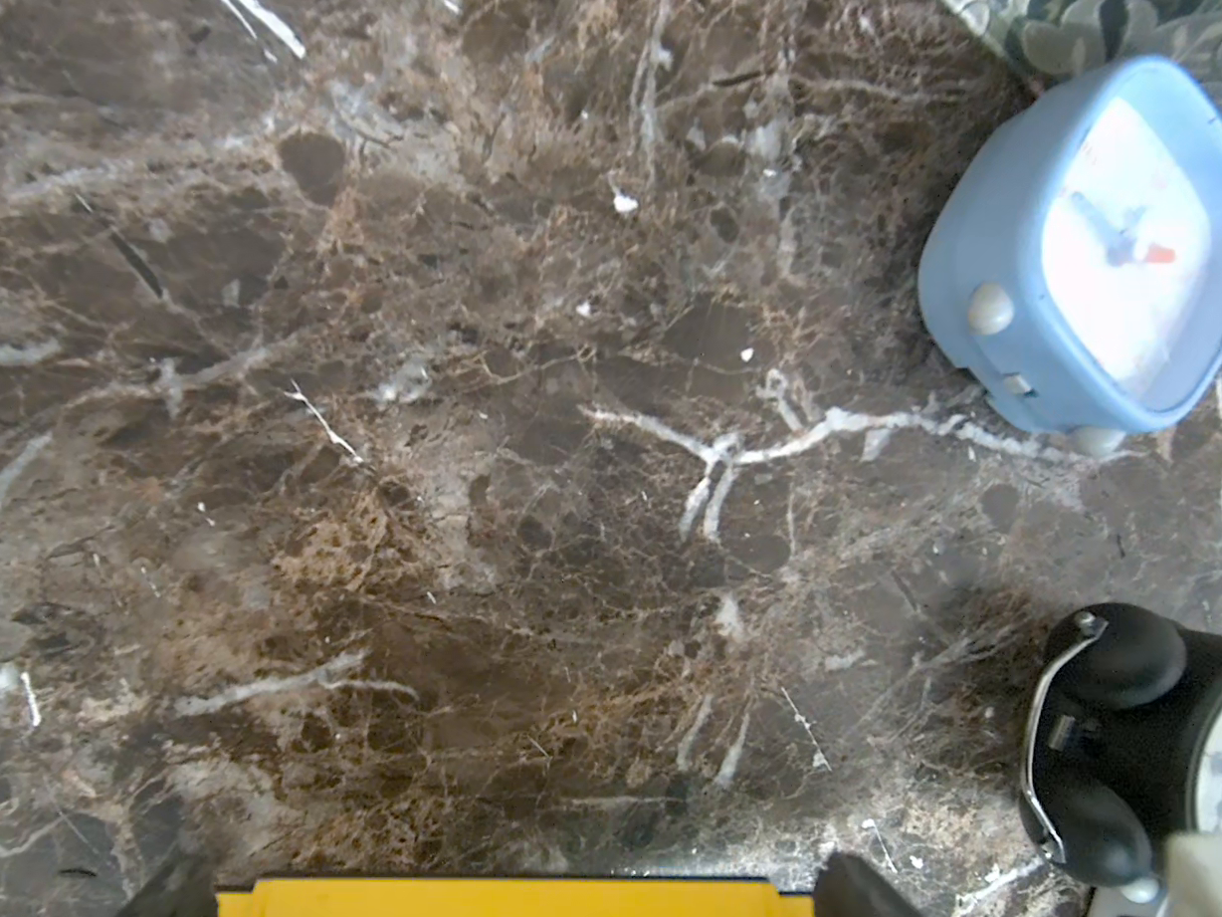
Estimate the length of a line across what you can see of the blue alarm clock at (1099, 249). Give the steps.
Real size ≈ 9.8 cm
Edge pixels: (993, 135), (1215, 373)
Apparent size = √((1215 − 993)² + (373 − 135)²) = 325 px
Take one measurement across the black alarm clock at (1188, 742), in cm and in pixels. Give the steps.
Real size ≈ 7.9 cm
Edge pixels: (1150, 887), (1218, 635)
Apparent size = √((1218 − 1150)² + (887 − 635)²) = 261 px
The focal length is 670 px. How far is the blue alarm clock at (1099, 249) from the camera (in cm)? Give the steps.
Distance = focal length × real size ÷ apparent size = 670 × 9.8 ÷ 325 = 20.2 cm
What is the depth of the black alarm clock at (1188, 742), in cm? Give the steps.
Distance = focal length × real size ÷ apparent size = 670 × 7.9 ÷ 261 = 20.3 cm
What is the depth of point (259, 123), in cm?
16.6
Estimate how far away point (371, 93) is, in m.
0.173
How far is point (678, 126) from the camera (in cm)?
19.6
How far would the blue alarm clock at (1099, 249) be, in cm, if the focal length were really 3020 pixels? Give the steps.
Distance = focal length × real size ÷ apparent size = 3020 × 9.8 ÷ 325 = 91.1 cm
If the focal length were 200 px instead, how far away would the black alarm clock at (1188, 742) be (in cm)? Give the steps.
Distance = focal length × real size ÷ apparent size = 200 × 7.9 ÷ 261 = 6.1 cm
